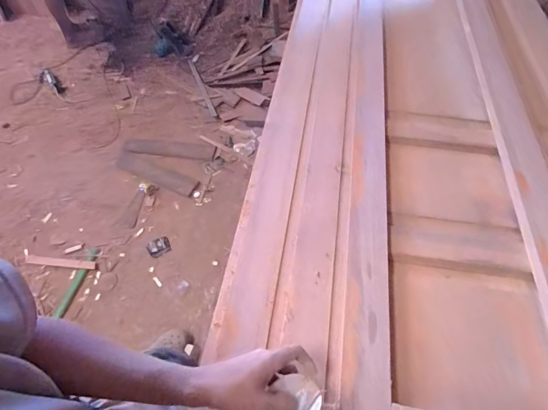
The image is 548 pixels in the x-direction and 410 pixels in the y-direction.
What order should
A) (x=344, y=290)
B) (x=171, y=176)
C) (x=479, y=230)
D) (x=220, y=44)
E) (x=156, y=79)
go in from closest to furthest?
(x=344, y=290), (x=479, y=230), (x=171, y=176), (x=156, y=79), (x=220, y=44)

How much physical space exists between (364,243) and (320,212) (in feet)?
0.32

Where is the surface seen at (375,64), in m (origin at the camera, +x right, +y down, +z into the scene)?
(0.275, -0.380, 0.891)

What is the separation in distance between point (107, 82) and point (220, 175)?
1.33 metres

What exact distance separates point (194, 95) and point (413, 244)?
207.2cm

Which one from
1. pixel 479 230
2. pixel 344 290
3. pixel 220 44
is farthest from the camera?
pixel 220 44

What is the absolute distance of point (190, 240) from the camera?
5.728 feet

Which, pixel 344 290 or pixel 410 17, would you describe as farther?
pixel 410 17

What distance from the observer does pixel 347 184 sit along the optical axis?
67.0 cm

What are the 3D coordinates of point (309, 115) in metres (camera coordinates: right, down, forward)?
(0.081, -0.206, 0.761)

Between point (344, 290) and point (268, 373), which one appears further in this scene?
point (344, 290)

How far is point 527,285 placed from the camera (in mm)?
571

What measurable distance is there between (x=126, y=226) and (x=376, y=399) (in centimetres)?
161.2

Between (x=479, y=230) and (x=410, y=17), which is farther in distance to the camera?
(x=410, y=17)

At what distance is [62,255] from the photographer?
1683 mm

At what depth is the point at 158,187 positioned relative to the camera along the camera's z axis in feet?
6.10

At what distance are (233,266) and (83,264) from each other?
1366 mm

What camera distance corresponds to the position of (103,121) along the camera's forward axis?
2.17 metres

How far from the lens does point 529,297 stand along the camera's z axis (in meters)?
0.56

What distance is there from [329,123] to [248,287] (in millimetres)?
421

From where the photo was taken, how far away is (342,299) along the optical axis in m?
0.53

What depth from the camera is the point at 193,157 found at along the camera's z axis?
6.528 ft

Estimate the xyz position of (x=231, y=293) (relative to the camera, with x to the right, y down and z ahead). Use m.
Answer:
(-0.070, 0.144, 0.536)
